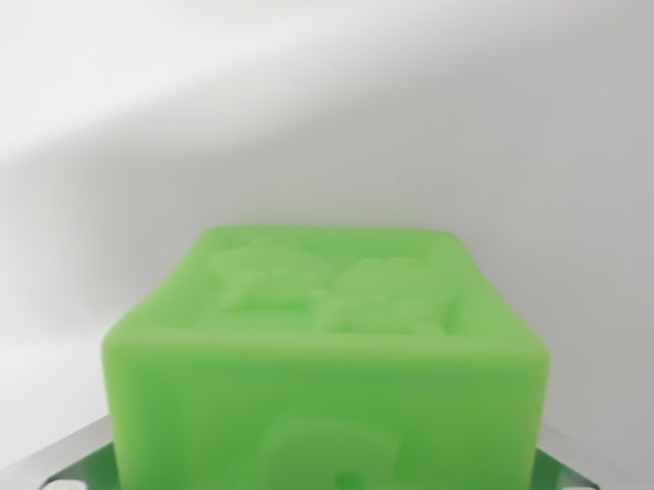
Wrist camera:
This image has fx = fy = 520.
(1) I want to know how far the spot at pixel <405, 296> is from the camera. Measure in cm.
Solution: 8.6 centimeters.
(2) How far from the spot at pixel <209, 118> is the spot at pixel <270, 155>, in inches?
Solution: 0.6 inches.
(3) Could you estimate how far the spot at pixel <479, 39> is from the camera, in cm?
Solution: 10.3 centimeters.
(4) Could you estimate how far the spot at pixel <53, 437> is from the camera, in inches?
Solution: 5.2 inches.
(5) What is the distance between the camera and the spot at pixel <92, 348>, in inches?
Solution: 4.9 inches.
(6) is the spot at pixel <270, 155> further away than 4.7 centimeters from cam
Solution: Yes.
